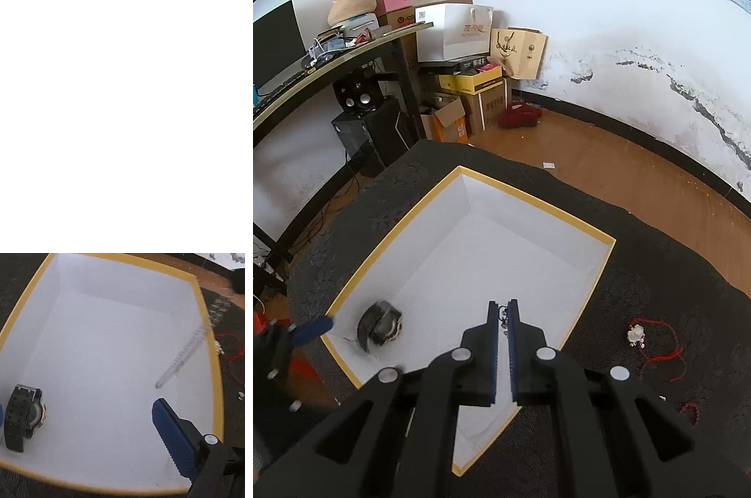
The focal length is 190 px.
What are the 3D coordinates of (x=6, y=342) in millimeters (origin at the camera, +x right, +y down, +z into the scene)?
(-118, -32, 166)

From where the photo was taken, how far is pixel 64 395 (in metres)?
0.250

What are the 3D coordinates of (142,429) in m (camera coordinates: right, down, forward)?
(0.031, 0.077, 0.263)

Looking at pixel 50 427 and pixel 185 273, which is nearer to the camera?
pixel 50 427

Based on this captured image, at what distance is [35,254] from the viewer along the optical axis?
0.370 m

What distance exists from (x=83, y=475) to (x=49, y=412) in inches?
3.83

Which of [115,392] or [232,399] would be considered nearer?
[115,392]

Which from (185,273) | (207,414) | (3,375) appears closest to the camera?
(3,375)

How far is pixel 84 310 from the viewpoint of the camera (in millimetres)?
318

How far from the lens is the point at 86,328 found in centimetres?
30.5

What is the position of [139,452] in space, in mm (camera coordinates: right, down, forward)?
(29, 106, 249)

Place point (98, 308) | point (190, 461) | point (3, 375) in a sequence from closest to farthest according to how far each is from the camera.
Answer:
point (190, 461) → point (3, 375) → point (98, 308)

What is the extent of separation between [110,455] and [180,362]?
18.0 centimetres

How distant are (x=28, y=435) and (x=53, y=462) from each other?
4.9 cm

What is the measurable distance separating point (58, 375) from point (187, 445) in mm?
218

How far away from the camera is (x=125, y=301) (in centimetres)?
34.4

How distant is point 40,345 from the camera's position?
10.61 inches

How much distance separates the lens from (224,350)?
0.381m

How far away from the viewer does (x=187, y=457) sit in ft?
0.265

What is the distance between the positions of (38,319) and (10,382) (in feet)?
0.345

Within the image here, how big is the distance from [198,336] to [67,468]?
9.90 inches

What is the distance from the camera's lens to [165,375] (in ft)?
1.013
